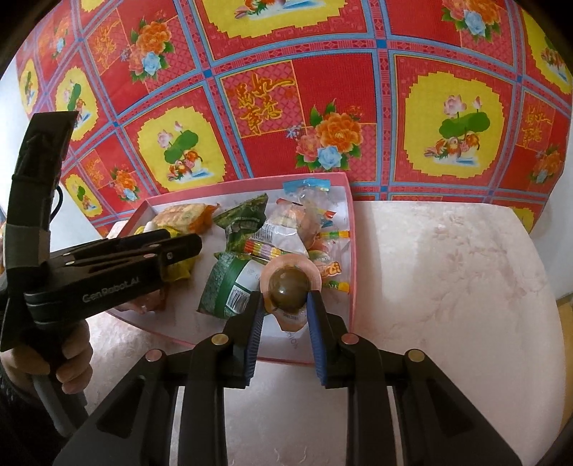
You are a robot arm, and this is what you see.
A straight line from the pale marbled counter @ 448,287 to the pink wrapper @ 290,284 would be 12.5 cm long.
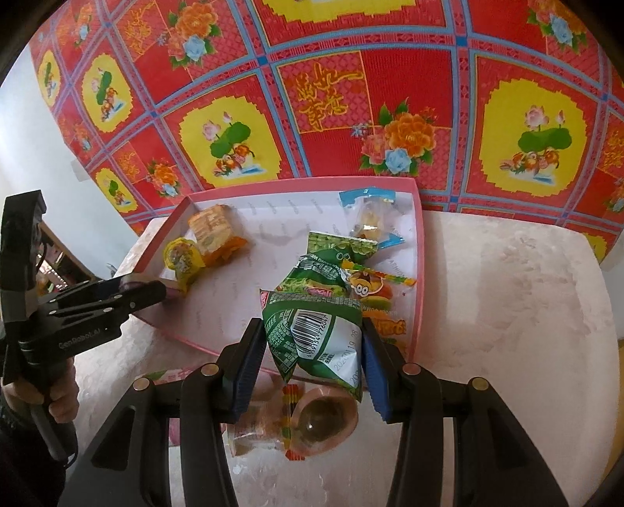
A straight line from the round jelly @ 323,421 to the green packet @ 319,335 would be 6.2 cm long.
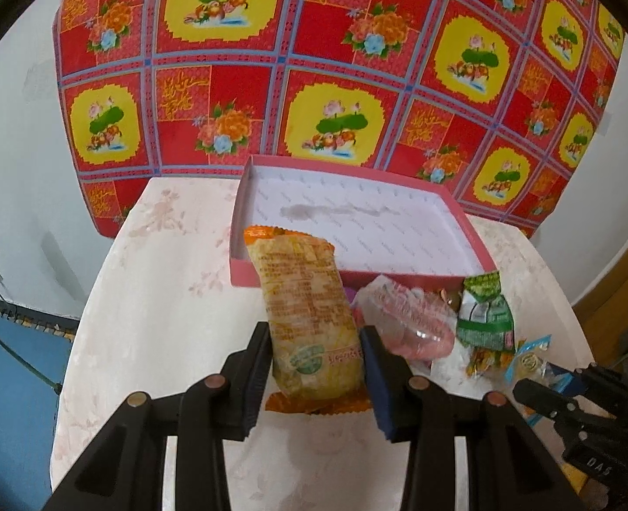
A straight line from the spot at 233,322 to the long yellow-orange plastic packet @ 308,313 would be 10.2 cm long.
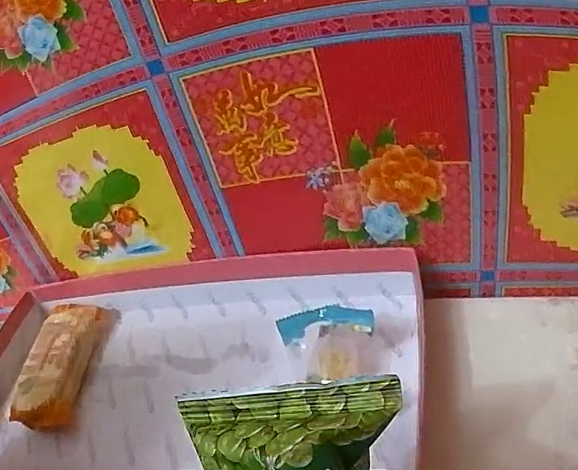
A straight line from the tray @ 408,271 to the red flowered cloth @ 285,65 would be 12.7 cm long.
